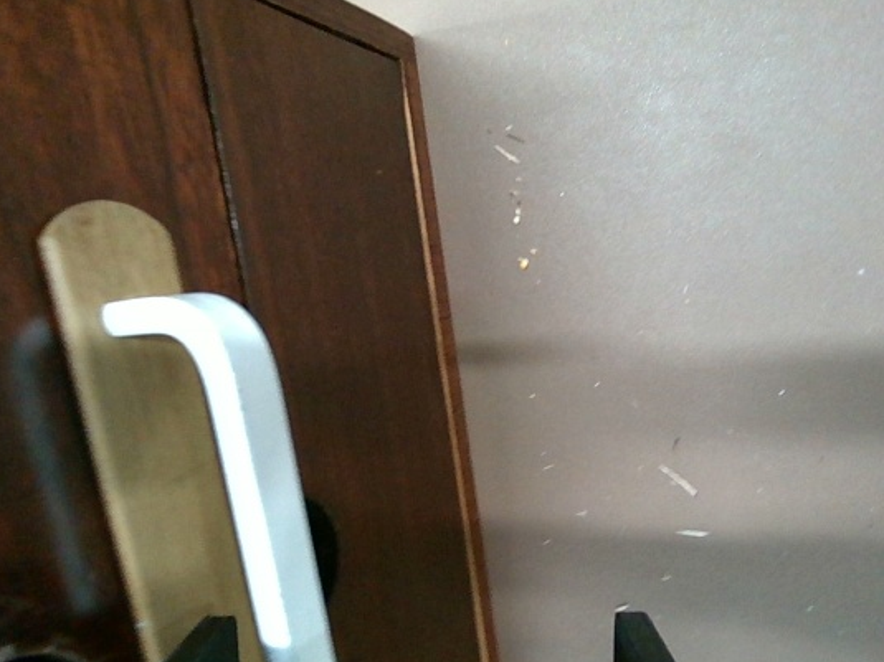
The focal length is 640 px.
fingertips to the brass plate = 8.4 cm.
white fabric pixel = Not in view.
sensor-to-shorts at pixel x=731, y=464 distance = Not found.
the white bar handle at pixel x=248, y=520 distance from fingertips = 6.2 cm.
